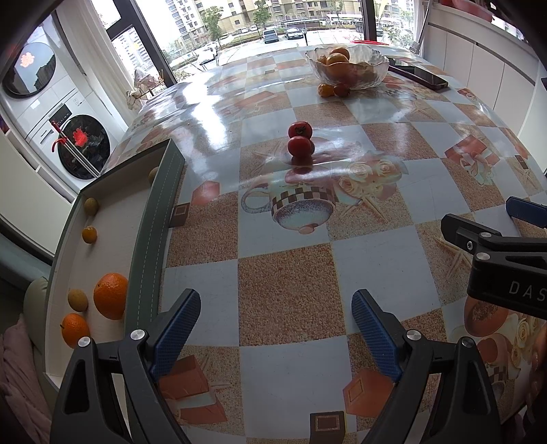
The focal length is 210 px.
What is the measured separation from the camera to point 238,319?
0.128m

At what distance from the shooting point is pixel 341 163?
171mm

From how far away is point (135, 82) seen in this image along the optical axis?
3.211 feet

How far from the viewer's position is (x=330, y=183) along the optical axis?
0.535 feet

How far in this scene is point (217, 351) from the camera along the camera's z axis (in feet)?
0.390

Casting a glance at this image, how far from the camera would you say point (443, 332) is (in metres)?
0.091

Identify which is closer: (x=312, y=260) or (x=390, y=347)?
(x=390, y=347)

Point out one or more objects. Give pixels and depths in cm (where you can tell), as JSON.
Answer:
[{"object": "grey-rimmed tray", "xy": [150, 232], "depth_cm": 15.0}, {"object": "black phone", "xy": [419, 73]}, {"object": "glass bowl", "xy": [373, 70]}]

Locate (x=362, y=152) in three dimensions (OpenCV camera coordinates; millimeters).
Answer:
(79, -74, 173)

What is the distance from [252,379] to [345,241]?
10.8cm

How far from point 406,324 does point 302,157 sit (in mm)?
159

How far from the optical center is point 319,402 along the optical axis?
9.1 centimetres

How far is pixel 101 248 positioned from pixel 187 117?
24.9 centimetres

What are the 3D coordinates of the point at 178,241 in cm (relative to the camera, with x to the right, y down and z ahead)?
(-8.4, 0.7, 17.0)

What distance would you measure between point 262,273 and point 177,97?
0.479m

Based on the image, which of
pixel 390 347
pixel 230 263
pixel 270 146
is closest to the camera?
pixel 390 347

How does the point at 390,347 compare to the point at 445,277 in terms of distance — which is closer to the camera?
the point at 390,347

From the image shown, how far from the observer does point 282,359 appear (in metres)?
0.110
